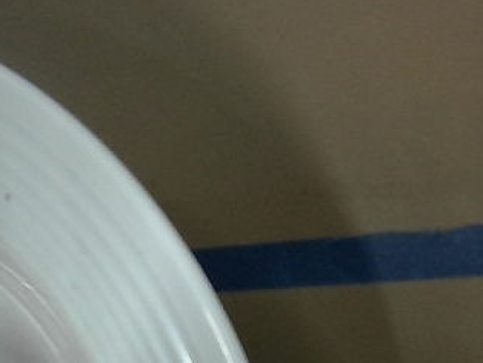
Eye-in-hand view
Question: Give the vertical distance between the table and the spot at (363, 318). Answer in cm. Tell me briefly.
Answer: Its height is 0.0 centimetres.

